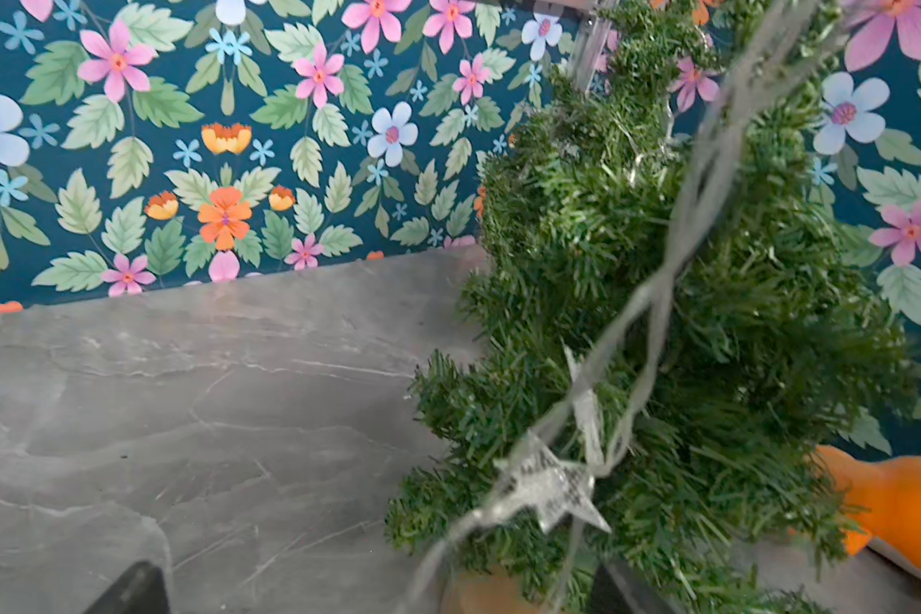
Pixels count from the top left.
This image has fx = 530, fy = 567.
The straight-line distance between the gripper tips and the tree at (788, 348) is 208 millimetres.
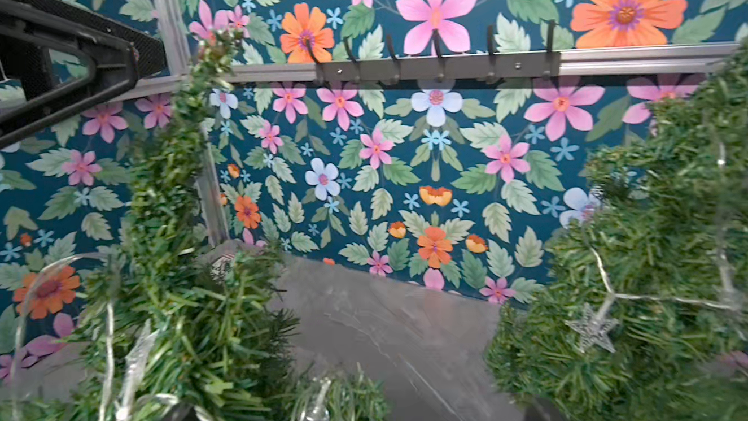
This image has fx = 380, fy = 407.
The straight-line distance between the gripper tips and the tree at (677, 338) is 240 millimetres.
